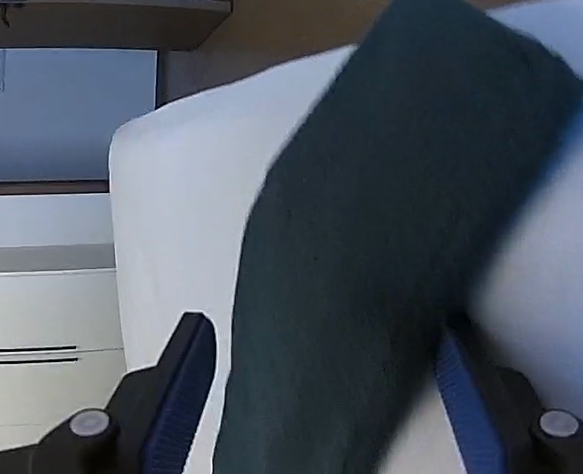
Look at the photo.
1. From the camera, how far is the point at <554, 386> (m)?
About 0.101 m
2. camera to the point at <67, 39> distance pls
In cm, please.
About 241.7 cm
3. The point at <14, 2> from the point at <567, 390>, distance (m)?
About 2.307 m
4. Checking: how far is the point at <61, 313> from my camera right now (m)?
About 2.368 m
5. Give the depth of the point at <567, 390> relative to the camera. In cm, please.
About 9.8 cm
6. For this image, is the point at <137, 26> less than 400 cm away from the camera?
Yes
